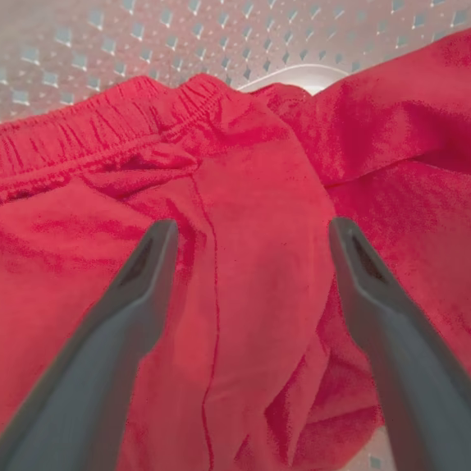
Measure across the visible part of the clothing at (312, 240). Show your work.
Real size: about 19.0 cm
Endpoints: (287, 85), (348, 460)
Size in pixels = sqrt((348 - 287)^2 + (460 - 85)^2) = 380 px
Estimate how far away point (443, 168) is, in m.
0.153
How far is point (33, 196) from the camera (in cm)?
13.6
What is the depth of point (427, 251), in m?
0.153
